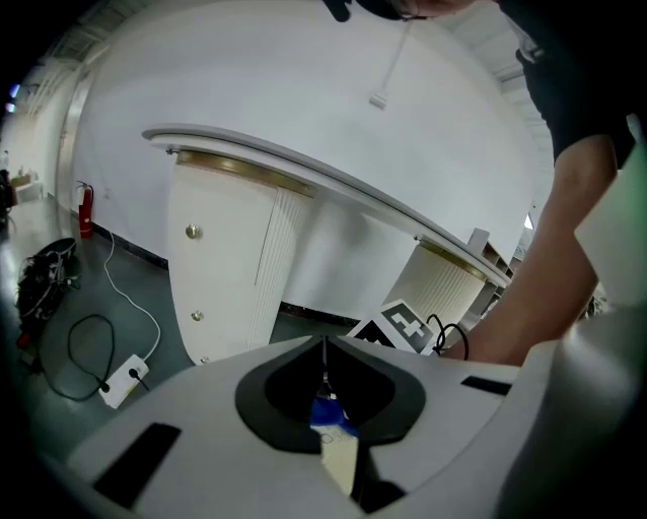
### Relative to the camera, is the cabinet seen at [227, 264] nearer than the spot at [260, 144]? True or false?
False.

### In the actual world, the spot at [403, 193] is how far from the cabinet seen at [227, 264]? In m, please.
About 0.585m apart.

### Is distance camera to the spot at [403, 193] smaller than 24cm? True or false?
False.

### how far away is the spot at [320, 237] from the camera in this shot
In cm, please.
77.0cm.

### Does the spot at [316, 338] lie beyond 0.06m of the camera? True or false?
True.

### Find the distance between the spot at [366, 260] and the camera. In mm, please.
Roughly 839mm from the viewpoint.

